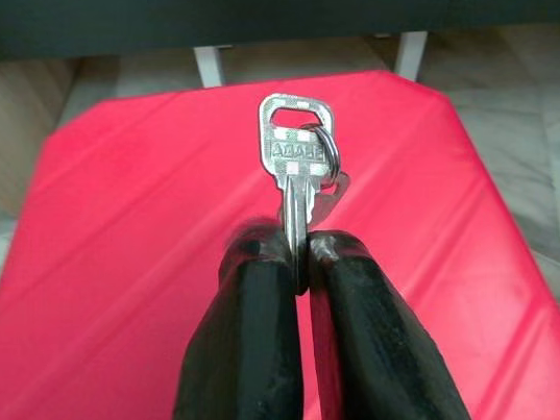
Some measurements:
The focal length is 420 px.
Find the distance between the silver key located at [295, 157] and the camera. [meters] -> 0.116 m
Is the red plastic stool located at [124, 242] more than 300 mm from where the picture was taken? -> no
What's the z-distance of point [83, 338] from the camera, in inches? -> 7.0 in
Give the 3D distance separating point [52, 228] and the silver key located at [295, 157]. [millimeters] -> 157 mm
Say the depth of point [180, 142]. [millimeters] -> 246 mm
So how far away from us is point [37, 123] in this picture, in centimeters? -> 85.3 cm
